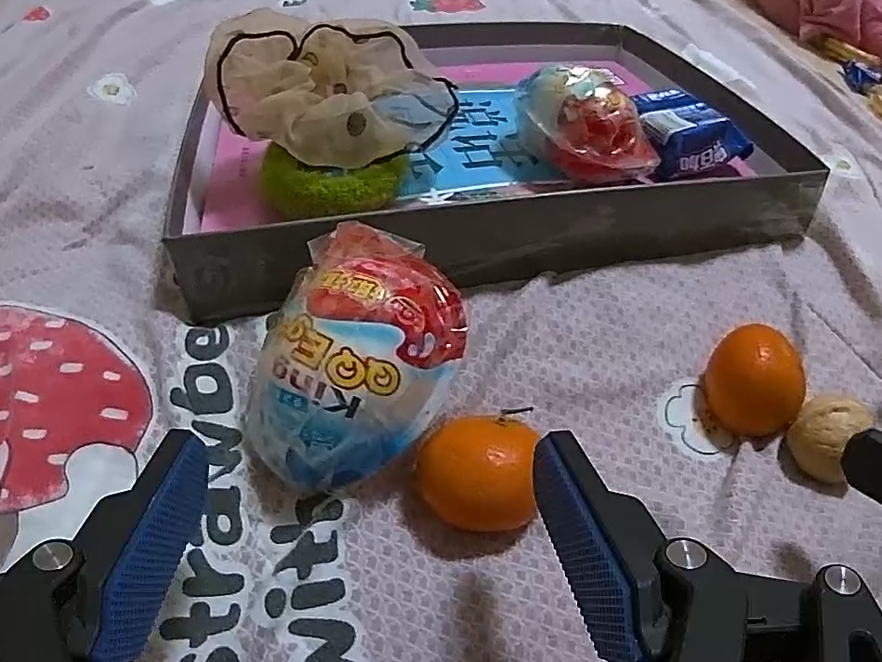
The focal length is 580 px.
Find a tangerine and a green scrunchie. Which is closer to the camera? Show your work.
Tangerine: at (754, 382), depth ≈ 15.6 cm
Green scrunchie: at (299, 190), depth ≈ 22.4 cm
Comparison: 15.6 < 22.4
Closer to the camera: tangerine
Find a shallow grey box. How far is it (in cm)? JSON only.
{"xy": [232, 273], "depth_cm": 19.6}
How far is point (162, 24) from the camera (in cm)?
45.1
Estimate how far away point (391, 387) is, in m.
0.140
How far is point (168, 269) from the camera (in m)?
0.223
